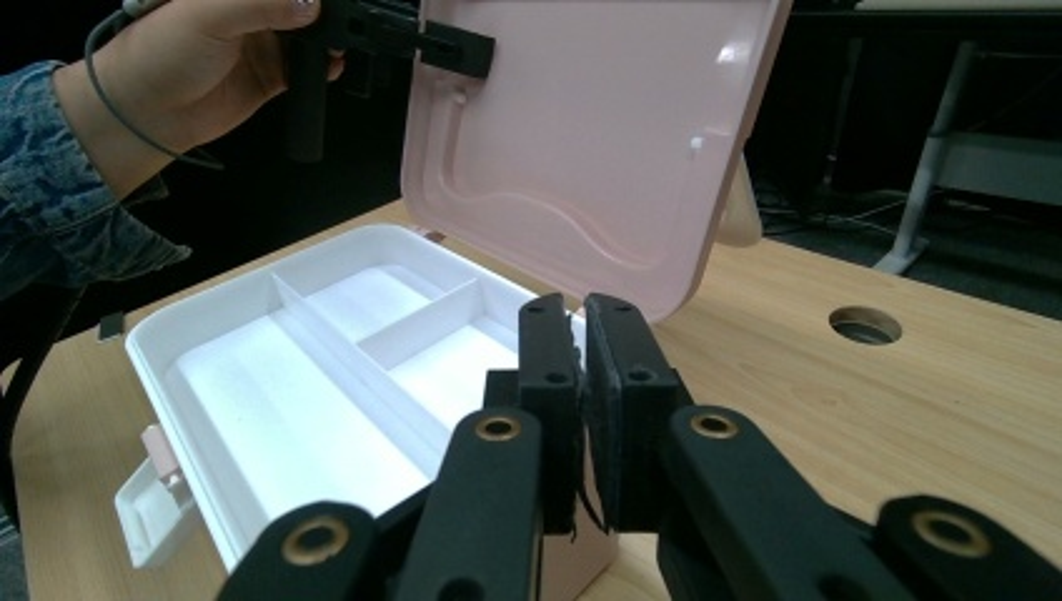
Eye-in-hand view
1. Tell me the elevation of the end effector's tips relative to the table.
20.5 centimeters
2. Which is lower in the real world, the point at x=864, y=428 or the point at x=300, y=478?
the point at x=864, y=428
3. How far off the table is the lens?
27.4 centimeters
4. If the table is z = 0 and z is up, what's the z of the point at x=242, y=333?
10.7 centimeters
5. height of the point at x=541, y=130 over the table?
18.4 centimeters
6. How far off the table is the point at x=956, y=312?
0.0 centimeters
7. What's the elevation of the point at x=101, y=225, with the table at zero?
17.6 centimeters
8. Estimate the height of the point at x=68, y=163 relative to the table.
20.8 centimeters
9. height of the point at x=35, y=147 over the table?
21.7 centimeters
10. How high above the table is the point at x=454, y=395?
10.4 centimeters
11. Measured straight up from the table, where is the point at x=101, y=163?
20.4 centimeters
